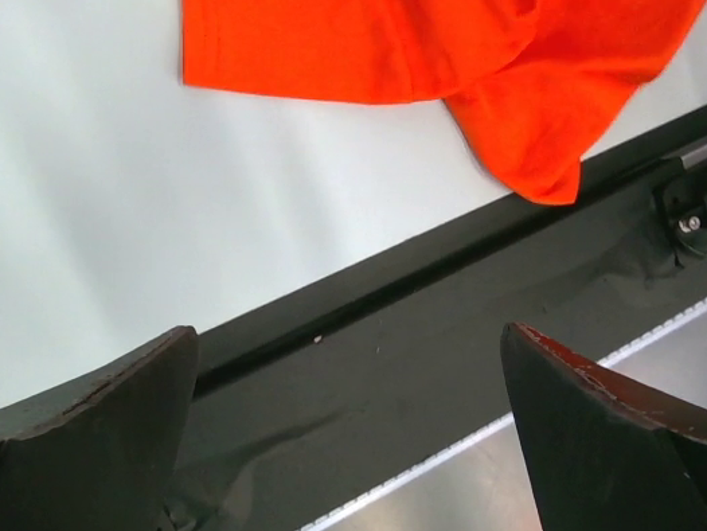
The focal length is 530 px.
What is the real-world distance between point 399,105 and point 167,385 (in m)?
0.263

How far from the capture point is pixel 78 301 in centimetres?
30.5

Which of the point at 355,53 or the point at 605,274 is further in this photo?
the point at 605,274

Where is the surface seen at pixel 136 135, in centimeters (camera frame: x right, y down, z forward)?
(-12.5, -7.5, 30.0)

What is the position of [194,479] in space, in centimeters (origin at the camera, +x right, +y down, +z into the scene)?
(-10.3, 13.7, 33.3)

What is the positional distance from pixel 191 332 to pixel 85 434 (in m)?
0.058

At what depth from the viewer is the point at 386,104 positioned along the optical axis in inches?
13.17

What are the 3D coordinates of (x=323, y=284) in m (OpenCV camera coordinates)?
(-0.020, 0.012, 0.346)

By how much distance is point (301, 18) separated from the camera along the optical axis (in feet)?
1.012

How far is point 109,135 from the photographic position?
29.6 cm

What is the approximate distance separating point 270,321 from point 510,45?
23.5 cm

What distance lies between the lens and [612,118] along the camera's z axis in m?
0.369

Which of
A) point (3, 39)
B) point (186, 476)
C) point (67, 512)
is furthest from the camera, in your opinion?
point (186, 476)

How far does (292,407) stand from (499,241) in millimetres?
185

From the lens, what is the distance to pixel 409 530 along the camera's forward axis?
37.9cm

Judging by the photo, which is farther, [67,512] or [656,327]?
[656,327]

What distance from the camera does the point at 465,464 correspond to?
384mm

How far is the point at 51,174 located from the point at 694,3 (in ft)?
1.368

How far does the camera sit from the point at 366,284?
354mm

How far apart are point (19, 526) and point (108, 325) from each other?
262 mm

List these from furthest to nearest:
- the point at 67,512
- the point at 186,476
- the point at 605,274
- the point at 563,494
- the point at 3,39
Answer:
the point at 605,274
the point at 186,476
the point at 3,39
the point at 563,494
the point at 67,512

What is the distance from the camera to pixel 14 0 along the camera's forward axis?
0.897 feet

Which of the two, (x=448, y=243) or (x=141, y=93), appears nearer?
(x=141, y=93)
